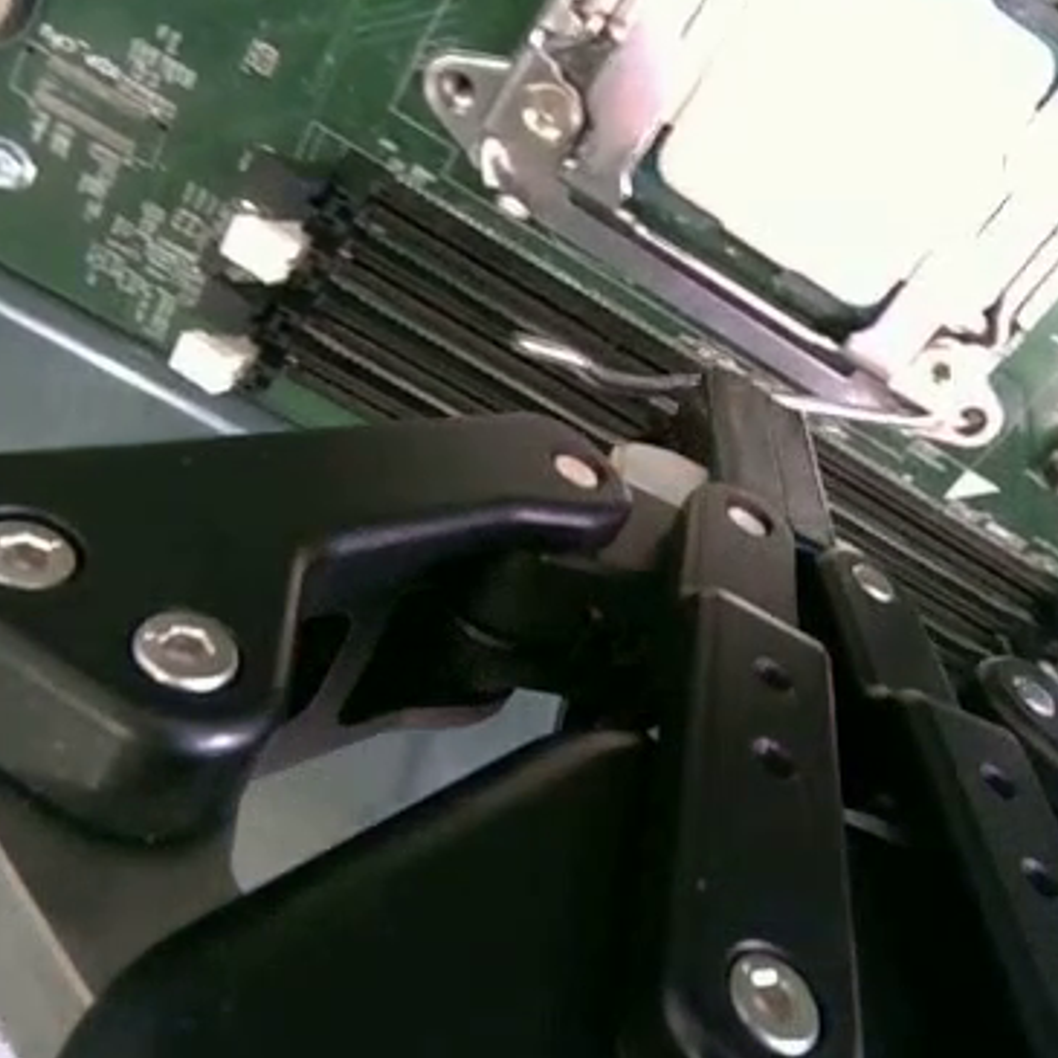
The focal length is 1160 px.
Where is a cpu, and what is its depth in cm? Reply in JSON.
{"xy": [862, 73], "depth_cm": 15.1}
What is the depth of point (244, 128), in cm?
16.6
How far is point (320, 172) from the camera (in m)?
0.155
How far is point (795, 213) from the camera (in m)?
0.162
